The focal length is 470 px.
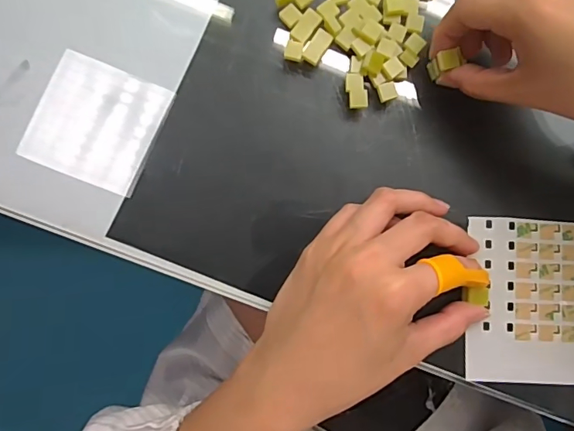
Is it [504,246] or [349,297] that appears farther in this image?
[504,246]

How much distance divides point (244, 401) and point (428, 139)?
0.19 metres

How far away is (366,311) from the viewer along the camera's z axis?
222 mm

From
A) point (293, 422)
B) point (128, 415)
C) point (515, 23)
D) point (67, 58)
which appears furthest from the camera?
point (67, 58)

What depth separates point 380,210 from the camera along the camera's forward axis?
0.24 m

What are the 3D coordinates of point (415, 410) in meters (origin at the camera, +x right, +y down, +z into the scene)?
(0.098, 0.146, 0.363)

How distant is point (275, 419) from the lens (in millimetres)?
239

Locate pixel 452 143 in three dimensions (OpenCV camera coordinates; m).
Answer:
(0.113, -0.049, 0.311)

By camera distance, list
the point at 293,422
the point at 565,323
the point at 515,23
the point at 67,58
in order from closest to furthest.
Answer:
the point at 515,23, the point at 293,422, the point at 565,323, the point at 67,58

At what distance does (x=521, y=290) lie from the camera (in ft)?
0.90

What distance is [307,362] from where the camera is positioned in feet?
0.78

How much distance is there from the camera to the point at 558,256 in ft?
0.91

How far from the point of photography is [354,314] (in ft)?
0.74

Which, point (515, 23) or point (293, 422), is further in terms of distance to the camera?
point (293, 422)

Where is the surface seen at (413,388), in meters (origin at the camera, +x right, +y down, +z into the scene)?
(0.096, 0.129, 0.360)

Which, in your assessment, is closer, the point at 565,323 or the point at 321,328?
the point at 321,328

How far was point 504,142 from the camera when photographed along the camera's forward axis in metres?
0.31

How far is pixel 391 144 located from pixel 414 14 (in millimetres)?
81

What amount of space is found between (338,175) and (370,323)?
0.10 metres

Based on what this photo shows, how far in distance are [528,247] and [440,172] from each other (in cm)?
7.3

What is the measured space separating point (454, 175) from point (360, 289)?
0.433 feet

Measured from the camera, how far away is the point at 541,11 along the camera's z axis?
198 millimetres

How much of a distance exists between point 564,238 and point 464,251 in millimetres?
72
